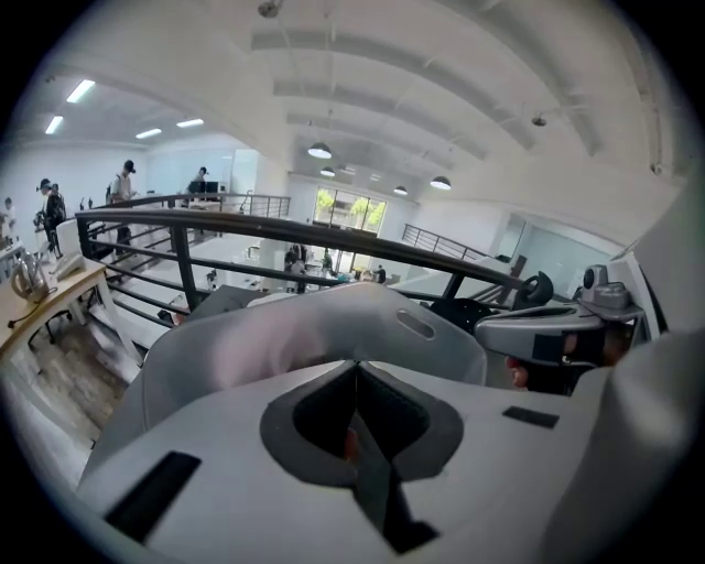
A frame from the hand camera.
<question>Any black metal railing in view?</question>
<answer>Yes</answer>
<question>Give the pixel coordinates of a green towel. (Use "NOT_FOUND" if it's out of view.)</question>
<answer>NOT_FOUND</answer>
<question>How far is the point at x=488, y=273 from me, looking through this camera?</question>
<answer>About 80.3cm</answer>
